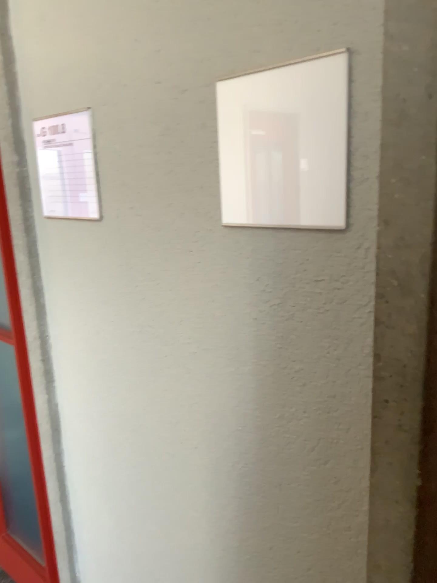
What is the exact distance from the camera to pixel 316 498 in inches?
29.0

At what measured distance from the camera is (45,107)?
1.04 metres

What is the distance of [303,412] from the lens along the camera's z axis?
2.38 feet

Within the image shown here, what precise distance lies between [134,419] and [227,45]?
2.44 feet

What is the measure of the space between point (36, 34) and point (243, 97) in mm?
592

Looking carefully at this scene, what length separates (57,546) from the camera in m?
1.43

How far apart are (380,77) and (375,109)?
0.03 metres

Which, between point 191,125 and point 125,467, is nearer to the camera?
point 191,125

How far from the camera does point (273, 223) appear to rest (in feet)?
2.26

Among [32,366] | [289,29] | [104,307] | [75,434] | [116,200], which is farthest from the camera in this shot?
[32,366]

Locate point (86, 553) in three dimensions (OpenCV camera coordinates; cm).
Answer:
(-36, 73, 132)

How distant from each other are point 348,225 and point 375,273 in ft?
0.26

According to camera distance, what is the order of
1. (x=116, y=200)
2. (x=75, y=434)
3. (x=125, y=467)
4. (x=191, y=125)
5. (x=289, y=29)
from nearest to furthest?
1. (x=289, y=29)
2. (x=191, y=125)
3. (x=116, y=200)
4. (x=125, y=467)
5. (x=75, y=434)

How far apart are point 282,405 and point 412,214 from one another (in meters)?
0.37

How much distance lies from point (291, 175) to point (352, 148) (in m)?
0.09

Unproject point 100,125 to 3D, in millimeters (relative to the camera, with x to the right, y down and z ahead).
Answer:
(-226, -307, 927)

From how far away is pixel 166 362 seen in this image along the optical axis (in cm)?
93

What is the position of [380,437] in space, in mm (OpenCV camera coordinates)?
(203, 190, 604)

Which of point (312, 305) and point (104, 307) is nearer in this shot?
point (312, 305)

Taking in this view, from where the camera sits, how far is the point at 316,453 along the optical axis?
721 millimetres

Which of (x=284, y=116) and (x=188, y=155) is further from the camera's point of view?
(x=188, y=155)

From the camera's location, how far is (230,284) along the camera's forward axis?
777 mm

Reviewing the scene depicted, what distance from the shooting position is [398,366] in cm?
57
